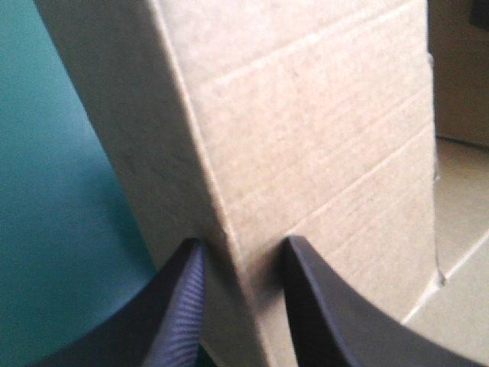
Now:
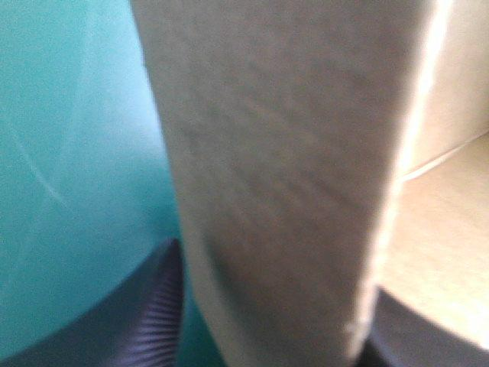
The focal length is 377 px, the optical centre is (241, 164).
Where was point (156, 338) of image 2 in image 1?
on the gripper
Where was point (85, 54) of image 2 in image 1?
out of view
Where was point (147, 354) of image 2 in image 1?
on the gripper
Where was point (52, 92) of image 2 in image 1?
out of view
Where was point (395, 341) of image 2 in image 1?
on the gripper
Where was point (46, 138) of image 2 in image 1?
out of view
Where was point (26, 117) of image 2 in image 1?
out of view
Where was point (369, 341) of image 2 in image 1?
on the gripper
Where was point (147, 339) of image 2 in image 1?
on the gripper
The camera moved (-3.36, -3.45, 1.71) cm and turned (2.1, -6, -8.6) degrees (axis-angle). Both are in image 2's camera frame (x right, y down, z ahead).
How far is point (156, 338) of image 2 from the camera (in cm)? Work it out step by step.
In image 1: it moves with the camera, so can't triangulate
Estimated depth ~ 8.7 cm
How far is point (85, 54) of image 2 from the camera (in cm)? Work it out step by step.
In image 1: out of view, so can't triangulate
Estimated depth ~ 28.5 cm
